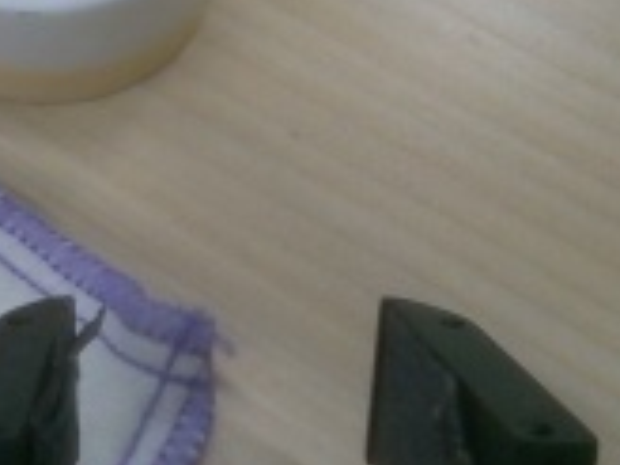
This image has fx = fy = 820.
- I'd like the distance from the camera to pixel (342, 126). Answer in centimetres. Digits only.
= 17.5
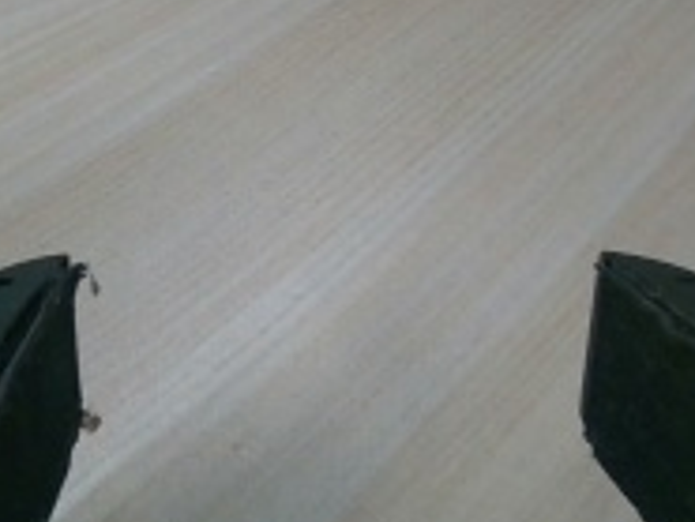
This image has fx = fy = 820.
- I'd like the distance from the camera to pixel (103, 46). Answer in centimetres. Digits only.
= 17.1
